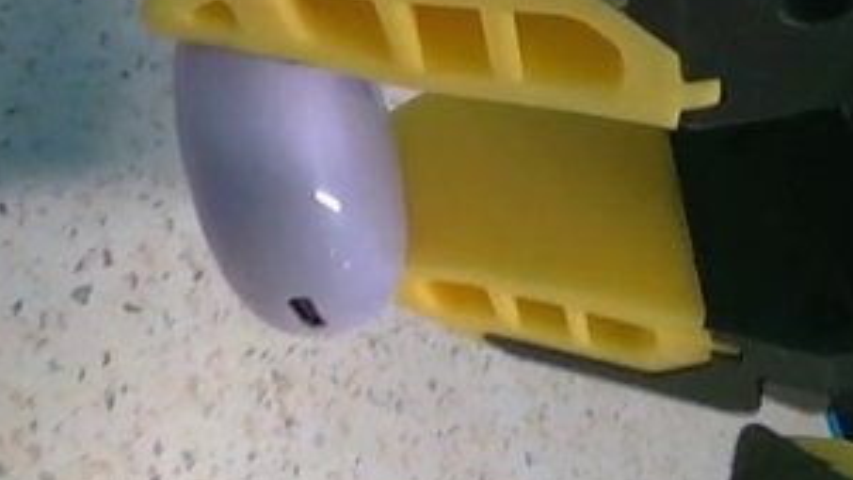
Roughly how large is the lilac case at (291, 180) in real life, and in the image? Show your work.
Real span: about 3.3 cm
Endpoints: (284, 63), (300, 330)
Apparent span = sqrt((300 - 284)^2 + (330 - 63)^2) = 267 px
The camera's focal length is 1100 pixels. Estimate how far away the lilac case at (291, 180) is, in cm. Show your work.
Distance from the camera = focal length * real span / apparent span = 1100 * 3.3 / 267 = 13.6 cm
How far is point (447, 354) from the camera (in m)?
0.28
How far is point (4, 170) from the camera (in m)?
0.19
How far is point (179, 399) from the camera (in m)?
0.20
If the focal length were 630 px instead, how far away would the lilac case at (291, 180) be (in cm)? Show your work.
Distance from the camera = focal length * real span / apparent span = 630 * 3.3 / 267 = 7.8 cm
